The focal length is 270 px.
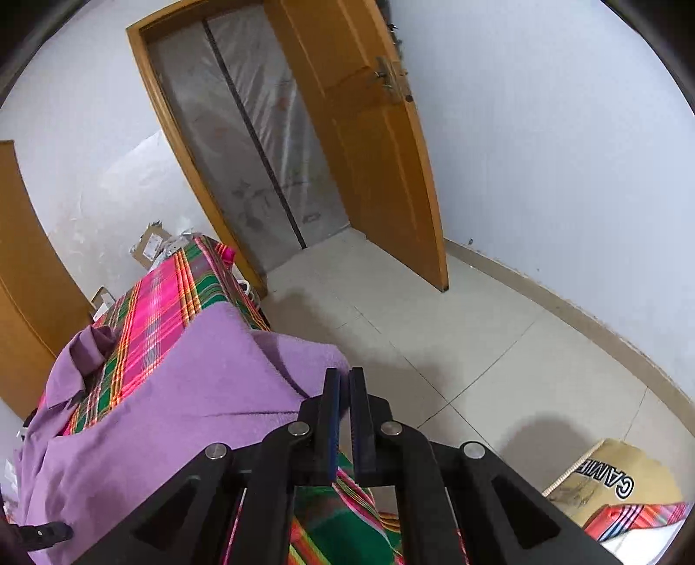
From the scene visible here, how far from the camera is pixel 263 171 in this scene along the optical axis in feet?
5.018

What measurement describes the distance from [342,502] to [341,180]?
5.816ft

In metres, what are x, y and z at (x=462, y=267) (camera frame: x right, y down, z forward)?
(0.595, -0.184, 1.244)

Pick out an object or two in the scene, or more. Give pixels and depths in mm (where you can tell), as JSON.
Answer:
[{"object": "orange wooden door", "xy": [382, 174], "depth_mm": 1102}, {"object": "cardboard box", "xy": [617, 483]}]

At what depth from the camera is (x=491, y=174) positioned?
827 mm

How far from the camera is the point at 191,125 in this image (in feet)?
3.761

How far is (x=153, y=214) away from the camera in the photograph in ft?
3.624

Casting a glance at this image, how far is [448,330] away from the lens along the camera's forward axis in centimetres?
102.2

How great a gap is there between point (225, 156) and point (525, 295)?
181.9 centimetres

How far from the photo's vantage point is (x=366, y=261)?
5.147ft

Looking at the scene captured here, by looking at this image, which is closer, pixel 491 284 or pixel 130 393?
pixel 130 393

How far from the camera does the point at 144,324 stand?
334 mm

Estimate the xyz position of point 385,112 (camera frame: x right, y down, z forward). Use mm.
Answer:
(148, -705, 786)

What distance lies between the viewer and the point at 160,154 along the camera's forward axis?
0.966 meters

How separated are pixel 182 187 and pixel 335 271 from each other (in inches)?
40.25

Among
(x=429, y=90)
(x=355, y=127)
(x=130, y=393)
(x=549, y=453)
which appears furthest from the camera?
(x=355, y=127)

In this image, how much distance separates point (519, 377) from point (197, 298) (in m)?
0.955

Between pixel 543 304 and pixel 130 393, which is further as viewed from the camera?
pixel 543 304
